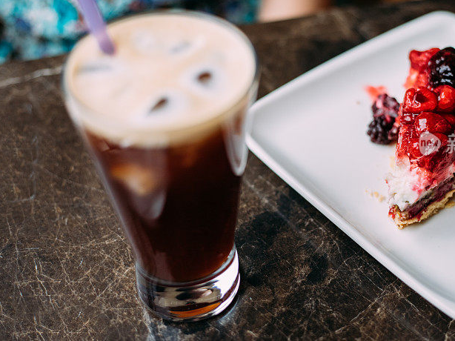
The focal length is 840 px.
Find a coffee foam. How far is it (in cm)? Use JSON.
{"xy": [160, 78], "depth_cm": 33.8}
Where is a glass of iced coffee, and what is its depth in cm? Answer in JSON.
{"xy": [171, 147], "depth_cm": 32.1}
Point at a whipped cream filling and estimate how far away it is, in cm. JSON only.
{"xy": [424, 180], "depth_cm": 45.0}
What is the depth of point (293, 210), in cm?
44.5
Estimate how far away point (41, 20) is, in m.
0.62
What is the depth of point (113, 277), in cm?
41.0
